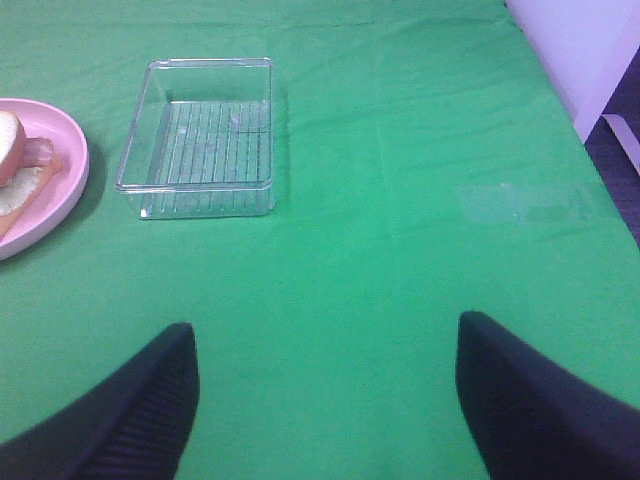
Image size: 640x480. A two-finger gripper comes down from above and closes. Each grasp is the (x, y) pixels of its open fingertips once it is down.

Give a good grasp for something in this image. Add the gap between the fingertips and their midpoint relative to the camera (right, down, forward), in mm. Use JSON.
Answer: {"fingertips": [[112, 155], [166, 159]], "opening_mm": 52, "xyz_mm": [-170, -61, 474]}

